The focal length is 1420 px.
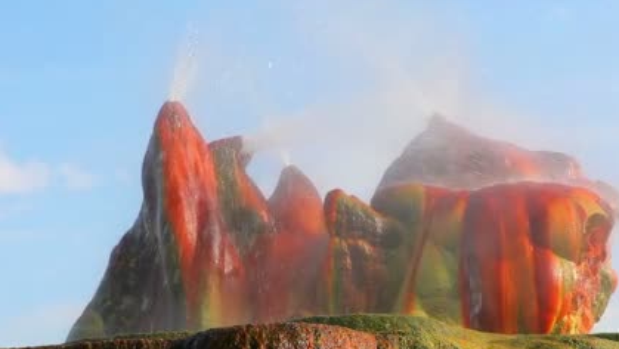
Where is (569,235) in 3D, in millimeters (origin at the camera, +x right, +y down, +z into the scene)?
(5359, 1264, 29311)

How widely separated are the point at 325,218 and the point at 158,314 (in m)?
4.09

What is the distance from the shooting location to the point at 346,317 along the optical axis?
2007cm

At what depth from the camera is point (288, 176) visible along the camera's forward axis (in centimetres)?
3255

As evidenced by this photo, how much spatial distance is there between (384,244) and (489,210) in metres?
2.42

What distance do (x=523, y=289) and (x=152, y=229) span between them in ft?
26.6

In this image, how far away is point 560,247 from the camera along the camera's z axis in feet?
96.1

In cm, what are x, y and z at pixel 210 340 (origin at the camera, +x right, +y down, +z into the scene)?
(-92, 155, 1331)

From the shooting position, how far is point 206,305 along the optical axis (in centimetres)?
2952

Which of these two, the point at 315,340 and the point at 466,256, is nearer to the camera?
the point at 315,340

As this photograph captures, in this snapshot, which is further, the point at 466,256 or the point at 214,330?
the point at 466,256

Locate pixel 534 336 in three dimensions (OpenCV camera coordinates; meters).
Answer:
(3.49, 2.52, 22.17)

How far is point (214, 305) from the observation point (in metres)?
29.6

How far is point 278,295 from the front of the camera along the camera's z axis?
30324 millimetres

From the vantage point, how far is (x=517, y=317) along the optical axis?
2869 cm

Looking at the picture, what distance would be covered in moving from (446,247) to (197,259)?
5246 mm

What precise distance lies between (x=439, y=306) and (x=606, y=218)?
4189 millimetres

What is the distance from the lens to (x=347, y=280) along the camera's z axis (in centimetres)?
2983

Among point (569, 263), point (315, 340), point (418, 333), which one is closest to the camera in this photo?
point (315, 340)

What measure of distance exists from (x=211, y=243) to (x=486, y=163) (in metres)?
6.85

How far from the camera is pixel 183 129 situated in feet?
102

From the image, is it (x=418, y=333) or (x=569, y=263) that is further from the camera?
(x=569, y=263)

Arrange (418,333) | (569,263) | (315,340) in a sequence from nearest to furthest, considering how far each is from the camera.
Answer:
(315,340), (418,333), (569,263)
